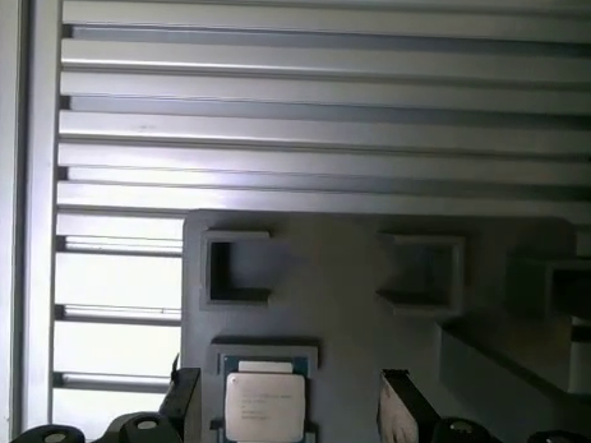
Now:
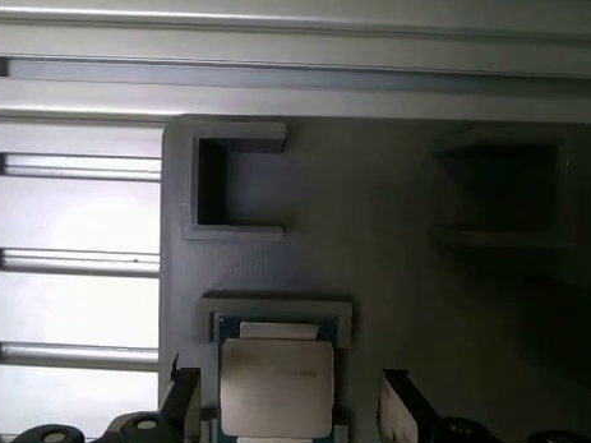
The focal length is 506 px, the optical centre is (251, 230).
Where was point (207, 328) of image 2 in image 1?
[215, 365]
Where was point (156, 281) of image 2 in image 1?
[178, 329]
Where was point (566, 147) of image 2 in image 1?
[457, 248]
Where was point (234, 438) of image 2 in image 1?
[234, 442]
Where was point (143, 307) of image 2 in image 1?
[169, 346]
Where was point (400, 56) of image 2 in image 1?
[354, 167]
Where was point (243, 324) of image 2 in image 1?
[241, 362]
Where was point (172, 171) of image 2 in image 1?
[190, 251]
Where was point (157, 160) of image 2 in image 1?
[178, 241]
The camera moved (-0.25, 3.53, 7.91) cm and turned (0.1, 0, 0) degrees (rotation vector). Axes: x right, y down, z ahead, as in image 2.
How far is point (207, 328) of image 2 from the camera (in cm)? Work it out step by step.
Match in image 1: (215, 365)
Lens distortion: small
Without the rotation = (215, 365) rotated by (-0.1, 0, 0) degrees = (215, 366)
Shift in y = 366 - 328 = 38 px
Pixels from centre = 366 - 230 = 136 px
Depth = (focal length · move down - pixels from centre · move ahead) / shift = (506 · 3.53 - 136 · 7.91) / 38 = (1786.18 - 1075.76) / 38 = 710.42 / 38 = 18.7 cm
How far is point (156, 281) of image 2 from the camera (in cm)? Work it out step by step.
Match in image 1: (178, 329)
Lens distortion: small
Without the rotation = (178, 329) rotated by (-0.1, 0, 0) degrees = (178, 330)
Shift in y = 330 - 281 = 49 px
Pixels from centre = 330 - 230 = 100 px
Depth = (focal length · move down - pixels from centre · move ahead) / shift = (506 · 3.53 - 100 · 7.91) / 49 = (1786.18 - 791) / 49 = 995.18 / 49 = 20.3 cm
